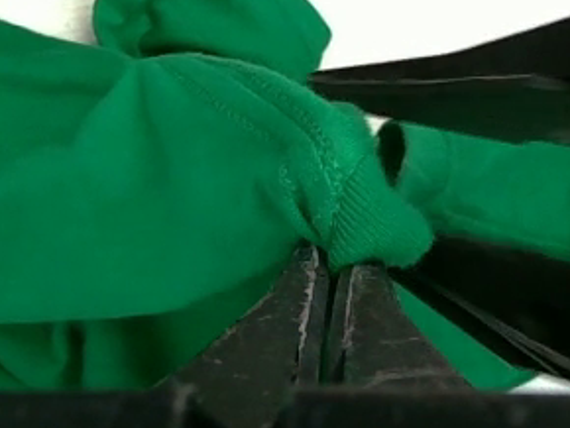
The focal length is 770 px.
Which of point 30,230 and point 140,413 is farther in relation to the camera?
point 30,230

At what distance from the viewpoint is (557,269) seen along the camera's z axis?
141 millimetres

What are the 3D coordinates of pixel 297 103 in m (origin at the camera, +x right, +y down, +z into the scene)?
(0.003, -0.022, 0.149)

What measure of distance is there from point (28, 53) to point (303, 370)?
0.762 feet

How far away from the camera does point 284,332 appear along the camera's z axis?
99 millimetres

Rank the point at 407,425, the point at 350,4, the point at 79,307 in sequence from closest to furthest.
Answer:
the point at 407,425 → the point at 79,307 → the point at 350,4

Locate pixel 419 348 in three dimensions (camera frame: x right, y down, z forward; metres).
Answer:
(0.016, 0.016, 0.093)

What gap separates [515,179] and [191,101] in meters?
0.188

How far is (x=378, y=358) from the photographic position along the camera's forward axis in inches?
3.51

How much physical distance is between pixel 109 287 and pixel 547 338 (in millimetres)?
102

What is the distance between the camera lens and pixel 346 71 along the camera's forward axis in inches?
7.35

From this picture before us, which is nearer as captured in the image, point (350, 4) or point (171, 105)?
point (171, 105)

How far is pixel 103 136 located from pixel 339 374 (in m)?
0.112

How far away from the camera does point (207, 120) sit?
0.165m

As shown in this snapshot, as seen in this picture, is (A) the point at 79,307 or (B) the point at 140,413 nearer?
(B) the point at 140,413

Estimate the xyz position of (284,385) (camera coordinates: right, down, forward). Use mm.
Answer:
(0, 18, 82)

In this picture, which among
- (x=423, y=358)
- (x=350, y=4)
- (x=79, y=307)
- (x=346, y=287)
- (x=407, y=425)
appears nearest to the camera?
(x=407, y=425)

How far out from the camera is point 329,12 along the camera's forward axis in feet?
1.144

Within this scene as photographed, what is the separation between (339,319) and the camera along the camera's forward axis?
105mm

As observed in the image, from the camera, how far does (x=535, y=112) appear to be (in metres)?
0.168

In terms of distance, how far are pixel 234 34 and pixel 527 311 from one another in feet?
0.644

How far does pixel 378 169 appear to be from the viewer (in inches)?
5.37
